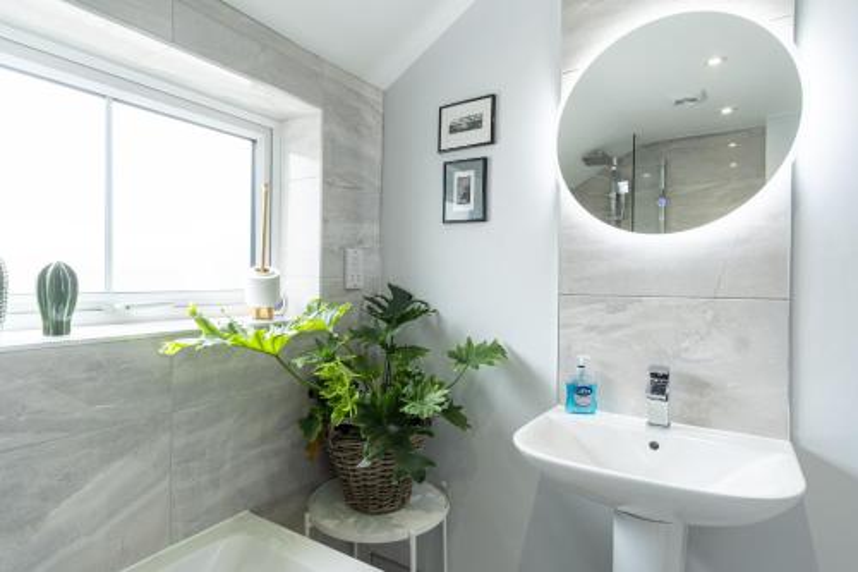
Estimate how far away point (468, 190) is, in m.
1.61
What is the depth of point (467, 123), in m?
1.59
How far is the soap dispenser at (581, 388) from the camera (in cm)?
131.4
